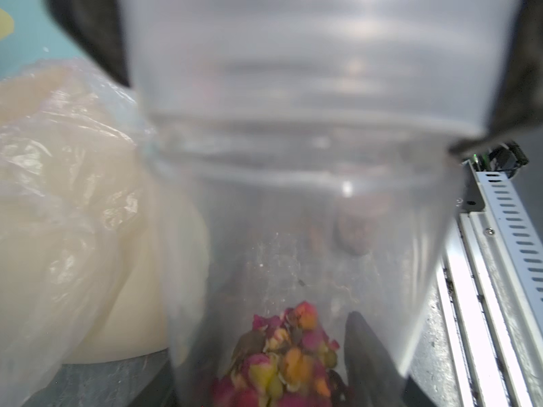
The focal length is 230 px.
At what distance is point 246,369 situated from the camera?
2.79 inches

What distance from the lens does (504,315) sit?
20.1 cm

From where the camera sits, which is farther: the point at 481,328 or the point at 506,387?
the point at 481,328

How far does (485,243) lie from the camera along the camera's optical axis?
23.2 centimetres

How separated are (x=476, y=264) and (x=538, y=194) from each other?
9.5 cm

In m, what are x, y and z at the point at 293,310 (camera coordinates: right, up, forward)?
(0.023, -0.101, 0.231)

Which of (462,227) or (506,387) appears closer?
(506,387)

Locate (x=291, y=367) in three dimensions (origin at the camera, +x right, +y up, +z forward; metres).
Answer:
(0.006, -0.046, 0.069)

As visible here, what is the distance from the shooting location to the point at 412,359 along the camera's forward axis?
23.6 cm

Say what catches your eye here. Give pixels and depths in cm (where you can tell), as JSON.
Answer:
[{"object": "jar", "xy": [305, 211]}, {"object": "moldy dried flower tea", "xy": [280, 359], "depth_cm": 7.1}]

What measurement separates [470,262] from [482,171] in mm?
111

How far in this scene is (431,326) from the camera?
22.7cm

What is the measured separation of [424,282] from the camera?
10.43 inches

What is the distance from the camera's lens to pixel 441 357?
21.3 cm

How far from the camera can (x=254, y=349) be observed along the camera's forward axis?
79 mm

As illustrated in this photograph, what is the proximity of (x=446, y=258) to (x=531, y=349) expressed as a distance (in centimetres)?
9.0

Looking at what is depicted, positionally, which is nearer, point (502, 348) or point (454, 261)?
point (502, 348)
